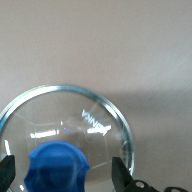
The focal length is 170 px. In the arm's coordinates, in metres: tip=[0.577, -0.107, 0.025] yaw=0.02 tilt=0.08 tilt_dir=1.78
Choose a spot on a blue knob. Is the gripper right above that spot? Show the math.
Blue knob: at (58, 172)
Where the gripper would land: (63, 166)
Gap right in the picture ≈ -0.003 m
Gap up in the picture ≈ 0.001 m
Picture right, in the arm's axes = (cos(yaw), sin(yaw)) = (cos(0.02), sin(0.02)) = (1.000, 0.020)
Picture up, in the arm's axes = (-sin(yaw), cos(yaw)) = (-0.020, 1.000)
Move = gap right × picture right + gap up × picture up = -0.003 × (1.000, 0.020) + 0.001 × (-0.020, 1.000) = (-0.003, 0.001) m
Target = tip + move = (0.577, -0.107) + (-0.003, 0.001) = (0.574, -0.106) m
Length of the move = √((-0.003)² + 0.001²) = 0.003 m
Lined up (within 0.02 m)? 0.003 < 0.02, so yes
